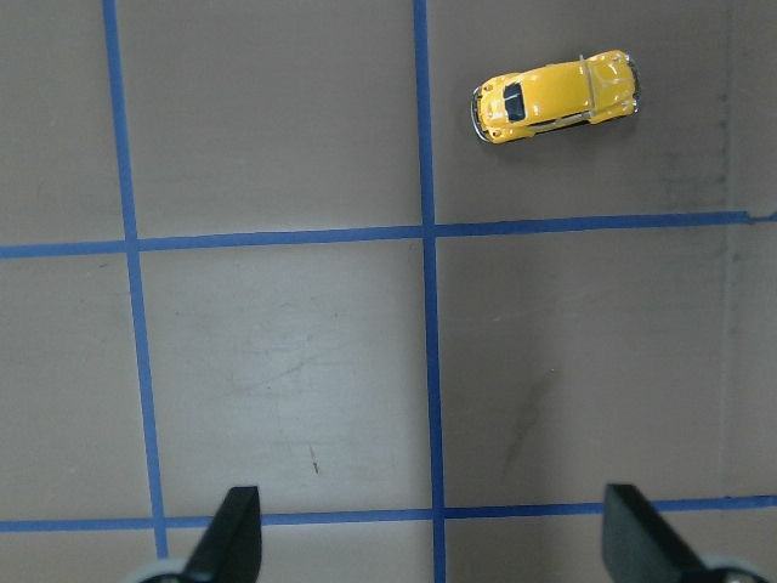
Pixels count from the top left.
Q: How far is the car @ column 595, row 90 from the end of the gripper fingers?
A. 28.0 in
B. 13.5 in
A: B
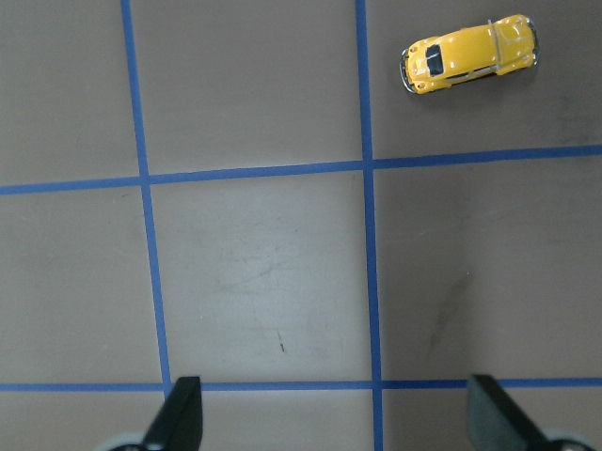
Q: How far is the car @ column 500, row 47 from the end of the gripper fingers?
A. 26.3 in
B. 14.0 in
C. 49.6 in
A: B
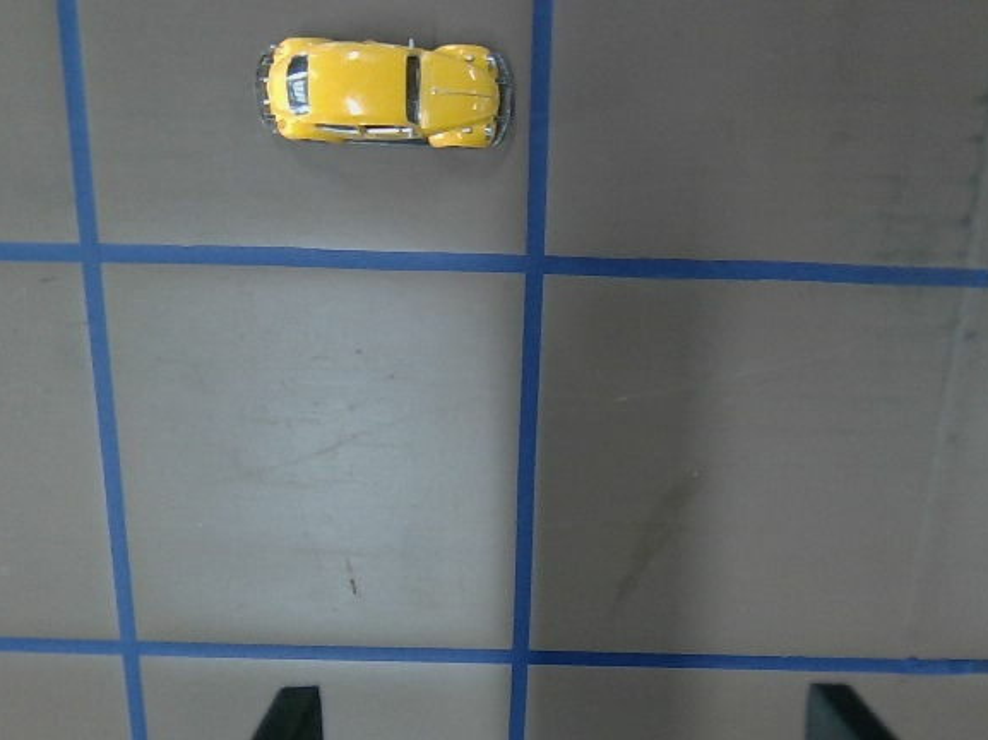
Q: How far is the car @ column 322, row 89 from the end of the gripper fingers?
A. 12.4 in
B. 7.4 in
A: A
